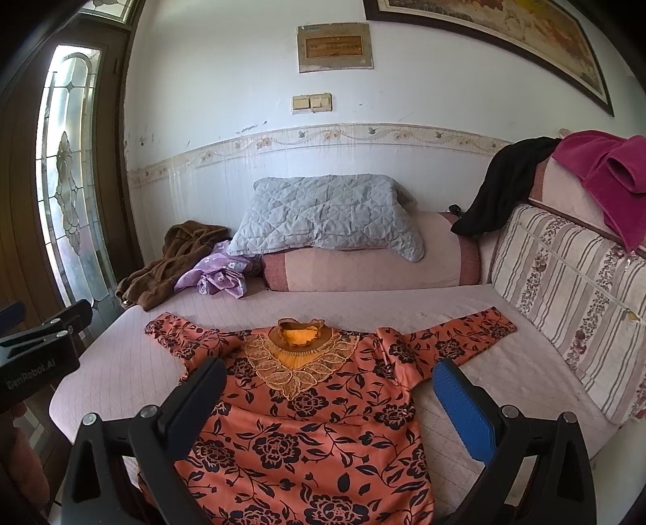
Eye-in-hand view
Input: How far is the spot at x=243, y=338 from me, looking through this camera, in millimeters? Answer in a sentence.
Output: Measured from the camera, the spot at x=243, y=338 is 594 millimeters away.
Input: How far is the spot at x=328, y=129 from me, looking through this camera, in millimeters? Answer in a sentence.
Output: Measured from the camera, the spot at x=328, y=129 is 907 millimeters away.
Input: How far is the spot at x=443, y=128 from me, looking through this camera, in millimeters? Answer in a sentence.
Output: Measured from the camera, the spot at x=443, y=128 is 849 millimeters away.
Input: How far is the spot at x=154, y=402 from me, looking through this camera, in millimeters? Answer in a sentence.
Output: Measured from the camera, the spot at x=154, y=402 is 381 millimeters away.
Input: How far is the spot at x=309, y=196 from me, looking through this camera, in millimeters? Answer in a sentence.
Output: Measured from the camera, the spot at x=309, y=196 is 846 millimeters away.
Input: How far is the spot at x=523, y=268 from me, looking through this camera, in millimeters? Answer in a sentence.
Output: Measured from the camera, the spot at x=523, y=268 is 598 millimeters away.
